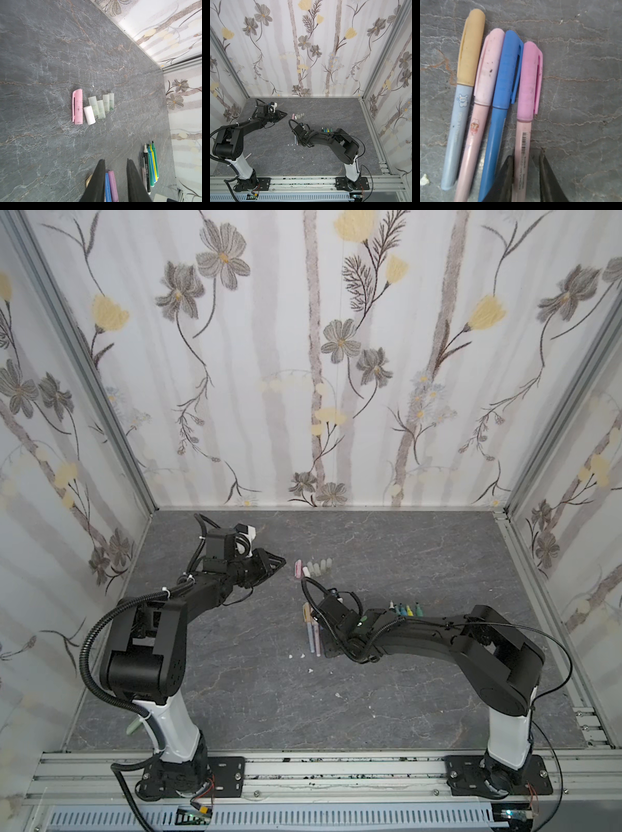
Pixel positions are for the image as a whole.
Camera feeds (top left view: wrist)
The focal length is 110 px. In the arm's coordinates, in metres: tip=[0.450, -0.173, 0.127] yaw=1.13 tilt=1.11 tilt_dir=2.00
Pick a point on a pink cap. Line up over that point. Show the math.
Pink cap: pixel (78, 106)
Where the gripper would land: (52, 153)
Error right in the image ≈ 0.026 m
Error up in the image ≈ 0.067 m
Image right, in the arm's axes = (cos(yaw), sin(yaw)) = (cos(1.13), sin(1.13)) = (0.427, 0.904)
Image up, in the arm's axes = (-sin(yaw), cos(yaw)) = (-0.904, 0.427)
Move = error right × image right + error up × image up = 0.026 × (0.427, 0.904) + 0.067 × (-0.904, 0.427) = (-0.049, 0.052) m
Goal = tip + move = (0.450, -0.173) + (-0.049, 0.052) = (0.401, -0.121) m
Distance to move = √((-0.049)² + 0.052²) = 0.071 m
Lined up before moving (within 0.02 m)? 0.071 ≥ 0.02, so no
